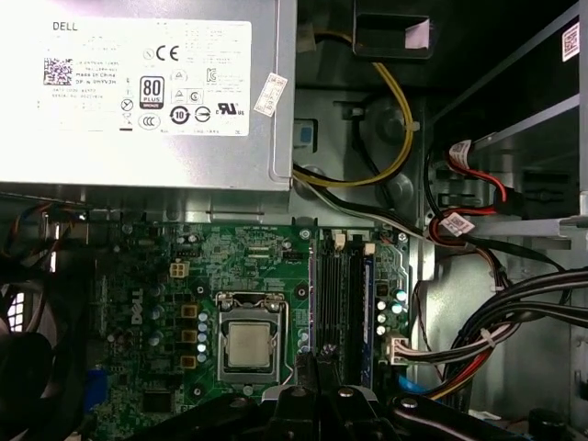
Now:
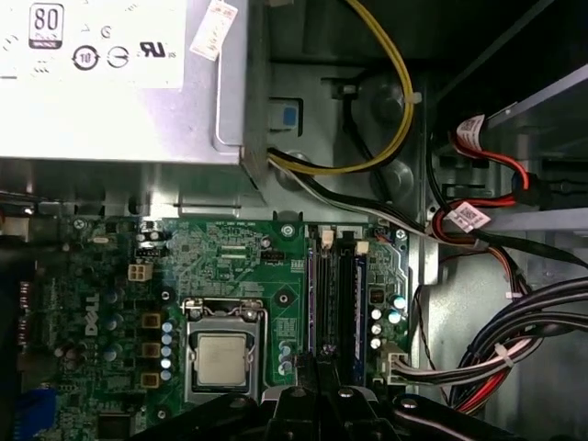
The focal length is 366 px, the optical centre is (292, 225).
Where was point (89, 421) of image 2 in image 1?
[135, 397]
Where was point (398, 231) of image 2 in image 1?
[400, 235]
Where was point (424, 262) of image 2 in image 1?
[423, 261]
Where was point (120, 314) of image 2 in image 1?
[162, 306]
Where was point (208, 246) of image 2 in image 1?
[236, 247]
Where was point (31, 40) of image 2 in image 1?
[141, 103]
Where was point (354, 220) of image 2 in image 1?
[362, 225]
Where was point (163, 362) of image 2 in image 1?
[200, 346]
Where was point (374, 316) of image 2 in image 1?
[379, 307]
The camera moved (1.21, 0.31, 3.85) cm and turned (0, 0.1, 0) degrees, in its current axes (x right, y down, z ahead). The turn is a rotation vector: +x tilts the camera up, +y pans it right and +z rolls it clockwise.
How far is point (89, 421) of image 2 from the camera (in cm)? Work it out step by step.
Same point in image 1: (135, 397)
Lens distortion: small
Without the rotation = (135, 397) rotated by (0, -0.1, 0) degrees = (134, 397)
Disparity in x = 134 - 89 = 45 px
Pixels from centre = 134 - 292 = -158 px
Depth = (focal length * move right - pixels from centre * move ahead) / disparity = (366 * 1.21 - (-158) * 3.85) / 45 = (442.86 - (-608.3)) / 45 = 1051.16 / 45 = 23.4 cm
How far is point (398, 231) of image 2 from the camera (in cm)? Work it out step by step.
Same point in image 1: (400, 235)
Lens distortion: small
Without the rotation = (400, 235) rotated by (0, -0.1, 0) degrees = (399, 235)
Disparity in y = 235 - 231 = 4 px, too small to triangulate
Depth: about 23.4 cm
